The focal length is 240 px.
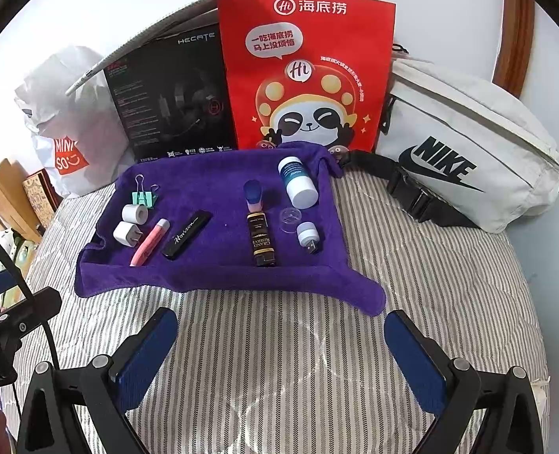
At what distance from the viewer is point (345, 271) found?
0.732ft

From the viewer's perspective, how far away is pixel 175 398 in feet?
0.59

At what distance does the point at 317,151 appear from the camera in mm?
344

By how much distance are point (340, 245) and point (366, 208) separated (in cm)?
10.9

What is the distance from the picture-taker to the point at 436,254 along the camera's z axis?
270 mm

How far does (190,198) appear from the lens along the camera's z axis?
1.135 feet

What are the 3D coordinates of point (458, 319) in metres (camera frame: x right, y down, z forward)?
(0.210, 0.106, 0.212)

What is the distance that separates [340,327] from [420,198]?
0.20 metres

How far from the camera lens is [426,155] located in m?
0.30

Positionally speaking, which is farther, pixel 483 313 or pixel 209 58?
pixel 209 58

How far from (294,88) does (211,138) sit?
167 millimetres

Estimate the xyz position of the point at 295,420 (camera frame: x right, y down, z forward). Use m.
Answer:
(0.015, 0.175, 0.168)

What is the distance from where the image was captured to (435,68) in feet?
0.76

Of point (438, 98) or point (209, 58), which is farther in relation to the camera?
point (209, 58)

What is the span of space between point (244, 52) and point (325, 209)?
239 mm

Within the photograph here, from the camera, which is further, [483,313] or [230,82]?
[230,82]

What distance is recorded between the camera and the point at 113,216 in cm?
30.7

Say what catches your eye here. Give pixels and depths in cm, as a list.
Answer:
- striped bed (434,287): 24.1 cm
